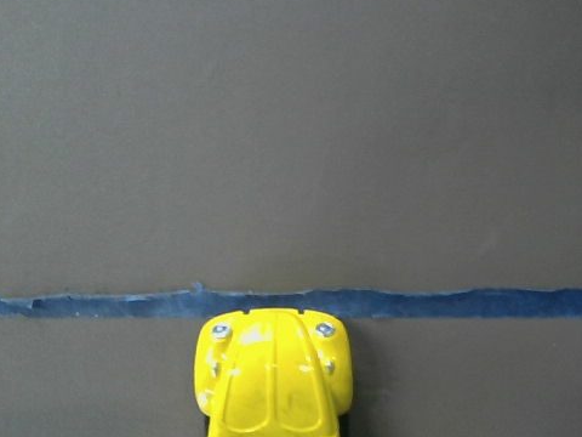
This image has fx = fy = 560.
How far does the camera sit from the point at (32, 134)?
192 mm

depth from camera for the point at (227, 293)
191 mm

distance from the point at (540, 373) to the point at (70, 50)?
192 mm

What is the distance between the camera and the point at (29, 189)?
192 mm

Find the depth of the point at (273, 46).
189 mm

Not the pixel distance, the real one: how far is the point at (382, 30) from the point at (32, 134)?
123 mm

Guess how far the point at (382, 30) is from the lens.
188 mm

